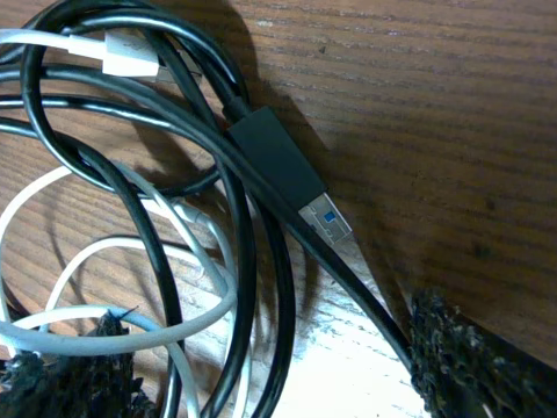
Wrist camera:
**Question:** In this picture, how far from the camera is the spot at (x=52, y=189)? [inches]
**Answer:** It's about 5.4 inches away.

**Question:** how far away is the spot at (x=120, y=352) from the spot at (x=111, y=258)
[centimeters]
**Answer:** They're about 6.9 centimeters apart.

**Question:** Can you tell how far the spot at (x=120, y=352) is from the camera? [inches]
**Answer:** 2.8 inches.

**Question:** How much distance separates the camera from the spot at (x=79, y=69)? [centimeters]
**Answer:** 9.8 centimeters, roughly.

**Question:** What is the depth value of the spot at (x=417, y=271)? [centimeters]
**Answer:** Depth: 9.8 centimeters.

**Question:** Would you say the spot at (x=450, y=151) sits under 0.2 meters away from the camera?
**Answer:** Yes

